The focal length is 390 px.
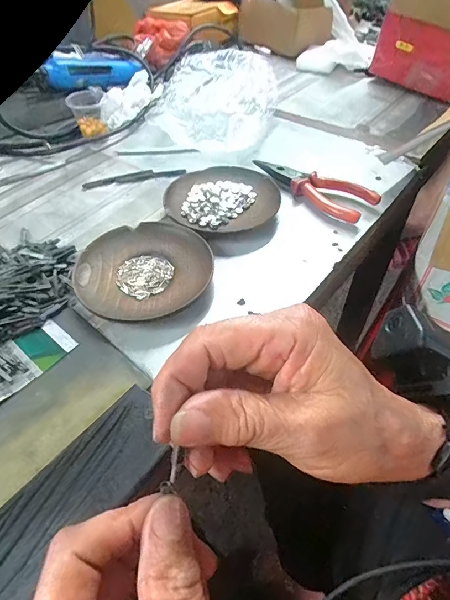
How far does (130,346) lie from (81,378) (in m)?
0.040

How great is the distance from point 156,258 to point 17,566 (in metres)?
0.232

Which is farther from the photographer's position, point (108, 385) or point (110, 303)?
point (110, 303)

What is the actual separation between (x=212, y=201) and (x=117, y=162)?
160mm

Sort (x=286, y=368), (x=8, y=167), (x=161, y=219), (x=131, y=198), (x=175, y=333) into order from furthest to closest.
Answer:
(x=8, y=167)
(x=131, y=198)
(x=161, y=219)
(x=175, y=333)
(x=286, y=368)

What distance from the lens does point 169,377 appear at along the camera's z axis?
0.493 ft

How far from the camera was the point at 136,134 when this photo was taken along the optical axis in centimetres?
50.4

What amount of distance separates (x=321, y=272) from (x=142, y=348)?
0.550 ft

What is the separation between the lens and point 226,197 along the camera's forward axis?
15.84 inches

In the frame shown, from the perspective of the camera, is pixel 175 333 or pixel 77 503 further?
pixel 175 333

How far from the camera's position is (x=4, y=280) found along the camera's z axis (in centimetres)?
31.5

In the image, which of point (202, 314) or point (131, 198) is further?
point (131, 198)

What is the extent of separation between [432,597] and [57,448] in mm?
264

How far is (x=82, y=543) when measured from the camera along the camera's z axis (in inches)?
5.35

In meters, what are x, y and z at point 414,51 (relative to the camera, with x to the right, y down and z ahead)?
(0.280, -0.368, 0.582)

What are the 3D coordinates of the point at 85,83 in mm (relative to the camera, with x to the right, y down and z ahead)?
(-192, -298, 542)

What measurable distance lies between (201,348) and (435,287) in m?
0.382

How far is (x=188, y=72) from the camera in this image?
0.515 metres

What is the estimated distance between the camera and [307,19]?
694 mm

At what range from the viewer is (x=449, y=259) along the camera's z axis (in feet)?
1.172

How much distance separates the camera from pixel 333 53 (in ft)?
2.194

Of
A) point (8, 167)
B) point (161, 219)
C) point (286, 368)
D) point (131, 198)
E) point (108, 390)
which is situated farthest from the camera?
point (8, 167)

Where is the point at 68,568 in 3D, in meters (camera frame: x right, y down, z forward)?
(-0.052, 0.089, 0.130)
